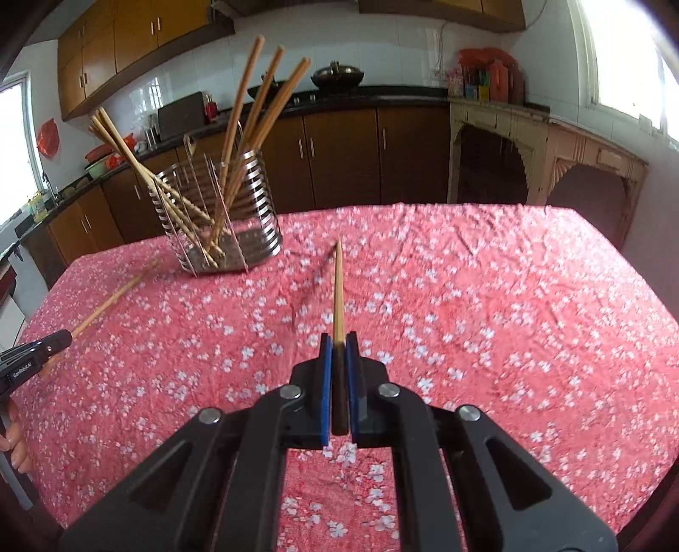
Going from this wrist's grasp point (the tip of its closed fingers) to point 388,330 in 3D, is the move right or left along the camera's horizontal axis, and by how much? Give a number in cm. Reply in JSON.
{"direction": "right", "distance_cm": 4.1}

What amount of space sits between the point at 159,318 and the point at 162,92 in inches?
85.05

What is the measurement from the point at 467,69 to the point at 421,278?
1.93 m

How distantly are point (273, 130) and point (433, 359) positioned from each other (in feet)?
4.37

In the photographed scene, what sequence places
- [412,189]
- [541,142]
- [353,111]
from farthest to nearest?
[412,189] → [353,111] → [541,142]

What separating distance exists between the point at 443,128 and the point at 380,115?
352 millimetres

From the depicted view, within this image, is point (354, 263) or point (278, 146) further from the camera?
point (278, 146)

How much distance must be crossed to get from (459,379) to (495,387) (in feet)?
0.10

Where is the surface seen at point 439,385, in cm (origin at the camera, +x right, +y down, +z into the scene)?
(7.3, 7.9, 16.8)

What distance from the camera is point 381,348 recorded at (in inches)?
7.87

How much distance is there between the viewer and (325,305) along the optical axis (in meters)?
0.24

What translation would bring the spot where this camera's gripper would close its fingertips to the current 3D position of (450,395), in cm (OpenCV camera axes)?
(7.9, 4.8, 3.1)

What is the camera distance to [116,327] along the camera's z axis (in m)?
0.23

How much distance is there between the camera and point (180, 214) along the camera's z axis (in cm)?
25.8

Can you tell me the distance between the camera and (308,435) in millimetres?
65

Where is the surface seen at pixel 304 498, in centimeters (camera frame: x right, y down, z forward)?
(-2.0, 13.4, 11.5)

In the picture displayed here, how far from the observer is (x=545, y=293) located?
22.2cm

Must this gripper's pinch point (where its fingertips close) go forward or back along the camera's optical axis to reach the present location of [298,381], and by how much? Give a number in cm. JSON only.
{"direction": "back", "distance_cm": 4.2}

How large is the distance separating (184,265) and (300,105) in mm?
1220

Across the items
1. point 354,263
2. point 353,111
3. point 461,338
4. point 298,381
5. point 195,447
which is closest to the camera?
point 195,447

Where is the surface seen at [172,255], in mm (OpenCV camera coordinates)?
(-258, -33, 347)

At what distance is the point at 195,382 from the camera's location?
0.601 ft

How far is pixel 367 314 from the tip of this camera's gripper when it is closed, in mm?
104

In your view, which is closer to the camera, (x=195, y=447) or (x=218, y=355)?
(x=195, y=447)

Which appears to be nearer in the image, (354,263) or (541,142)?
(354,263)

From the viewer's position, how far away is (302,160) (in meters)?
1.28

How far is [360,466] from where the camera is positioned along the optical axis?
0.427 ft
